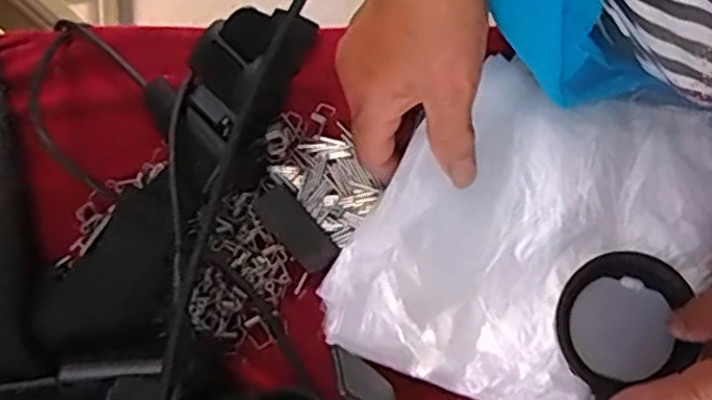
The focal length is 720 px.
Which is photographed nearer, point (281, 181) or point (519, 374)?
point (519, 374)

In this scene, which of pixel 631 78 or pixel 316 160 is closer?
pixel 631 78

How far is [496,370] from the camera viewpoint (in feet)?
1.21

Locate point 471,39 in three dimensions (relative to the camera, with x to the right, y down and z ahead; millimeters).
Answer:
(53, -74, 324)

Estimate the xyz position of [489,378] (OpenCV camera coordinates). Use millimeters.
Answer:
(69, 92, 369)

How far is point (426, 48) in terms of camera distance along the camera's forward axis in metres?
0.32

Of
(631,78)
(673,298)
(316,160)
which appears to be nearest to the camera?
(673,298)

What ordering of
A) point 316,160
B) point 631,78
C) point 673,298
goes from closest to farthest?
point 673,298 < point 631,78 < point 316,160

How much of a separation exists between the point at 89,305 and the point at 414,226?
17.2 centimetres

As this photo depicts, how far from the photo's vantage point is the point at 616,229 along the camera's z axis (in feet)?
1.24

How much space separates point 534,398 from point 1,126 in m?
0.33

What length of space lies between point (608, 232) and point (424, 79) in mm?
136

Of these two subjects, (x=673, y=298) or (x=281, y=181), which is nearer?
(x=673, y=298)

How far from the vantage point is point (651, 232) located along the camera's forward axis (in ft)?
1.22

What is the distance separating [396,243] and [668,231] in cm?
14.6

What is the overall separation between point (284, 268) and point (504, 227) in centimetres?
12.2

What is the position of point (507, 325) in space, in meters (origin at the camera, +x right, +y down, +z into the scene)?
(0.080, 0.066, 0.375)

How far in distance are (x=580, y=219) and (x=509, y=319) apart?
0.07 m

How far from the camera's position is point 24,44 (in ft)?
1.53

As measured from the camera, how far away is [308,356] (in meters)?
0.40

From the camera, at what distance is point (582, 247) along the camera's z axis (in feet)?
1.25

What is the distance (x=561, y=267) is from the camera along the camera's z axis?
1.242 feet

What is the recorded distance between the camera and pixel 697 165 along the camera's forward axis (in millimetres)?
370
